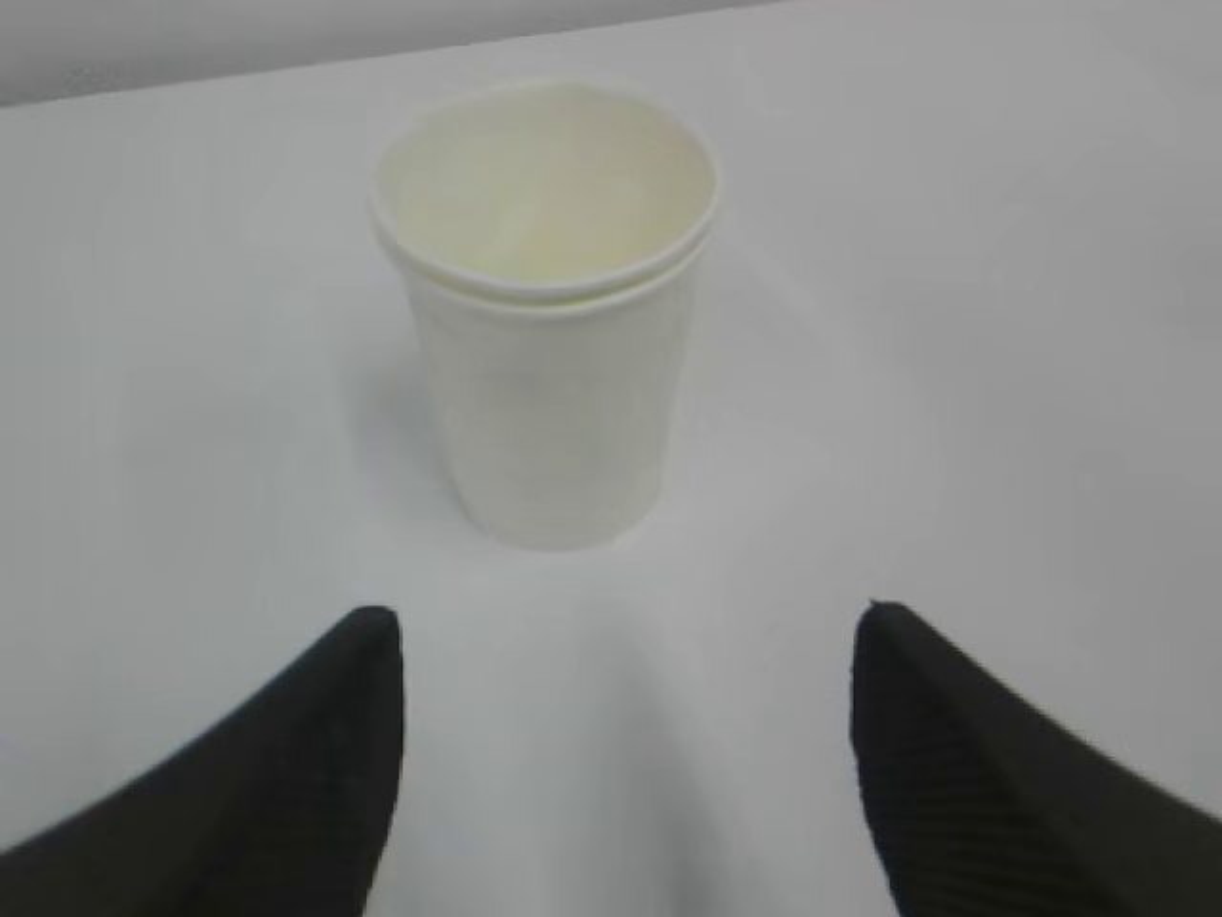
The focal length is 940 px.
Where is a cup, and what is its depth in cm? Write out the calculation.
Position in the image: (541, 209)
Opposite edges: (478, 524), (566, 83)
Size in the image = √((566 − 478)² + (524 − 83)²) = 450 px
Physical size ≈ 10.4 cm
Depth = focal length × physical size / size in the image = 940 × 10.4 / 450 = 21.7 cm
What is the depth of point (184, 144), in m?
0.365
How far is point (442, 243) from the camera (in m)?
0.205
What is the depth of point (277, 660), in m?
0.204
